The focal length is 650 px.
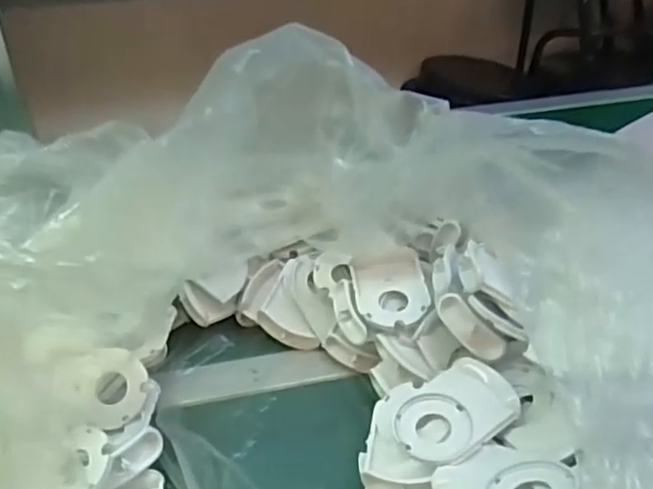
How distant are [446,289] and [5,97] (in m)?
0.66

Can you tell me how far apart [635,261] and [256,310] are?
30.1 cm

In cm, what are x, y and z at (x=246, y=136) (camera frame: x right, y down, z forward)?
(-6.3, -8.5, 51.4)

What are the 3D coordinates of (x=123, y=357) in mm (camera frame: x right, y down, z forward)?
(-149, 82, 472)

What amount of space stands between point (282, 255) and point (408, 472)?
23.4 cm

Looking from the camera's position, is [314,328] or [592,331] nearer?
[592,331]

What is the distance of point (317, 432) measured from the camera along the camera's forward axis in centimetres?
49.2

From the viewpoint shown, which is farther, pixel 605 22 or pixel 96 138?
pixel 605 22

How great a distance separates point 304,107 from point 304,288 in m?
0.16

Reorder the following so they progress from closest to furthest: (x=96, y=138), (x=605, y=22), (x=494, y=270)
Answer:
(x=494, y=270), (x=96, y=138), (x=605, y=22)

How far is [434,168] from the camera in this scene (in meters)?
0.55

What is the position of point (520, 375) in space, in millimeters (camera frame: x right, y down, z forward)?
(138, 94, 468)

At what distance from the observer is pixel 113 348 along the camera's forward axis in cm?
47.5

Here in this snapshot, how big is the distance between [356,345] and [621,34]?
175.4cm

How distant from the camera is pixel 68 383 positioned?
1.522 ft

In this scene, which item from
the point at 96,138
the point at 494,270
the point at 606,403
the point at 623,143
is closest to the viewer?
the point at 606,403

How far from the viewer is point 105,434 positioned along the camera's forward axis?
433mm

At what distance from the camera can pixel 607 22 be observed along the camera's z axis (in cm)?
191.0

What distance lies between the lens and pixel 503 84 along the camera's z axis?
1945mm

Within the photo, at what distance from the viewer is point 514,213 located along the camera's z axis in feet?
1.66

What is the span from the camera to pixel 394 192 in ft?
1.84

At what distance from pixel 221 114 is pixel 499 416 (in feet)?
0.94
